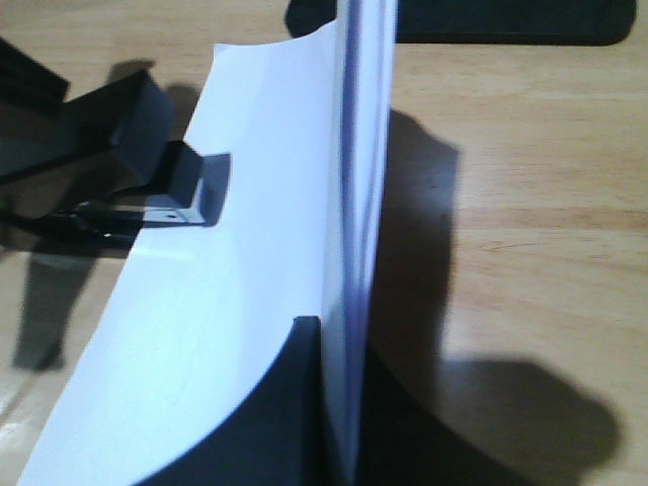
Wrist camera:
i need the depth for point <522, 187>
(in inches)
About 8.5 inches from the camera.
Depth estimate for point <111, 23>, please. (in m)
Close to 0.324 metres.
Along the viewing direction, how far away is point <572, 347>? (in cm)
About 19.1 centimetres from the camera.
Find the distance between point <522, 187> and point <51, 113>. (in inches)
About 7.1 inches.
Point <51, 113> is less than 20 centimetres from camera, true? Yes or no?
yes
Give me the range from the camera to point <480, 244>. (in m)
The camera is 0.214 metres from point <480, 244>.
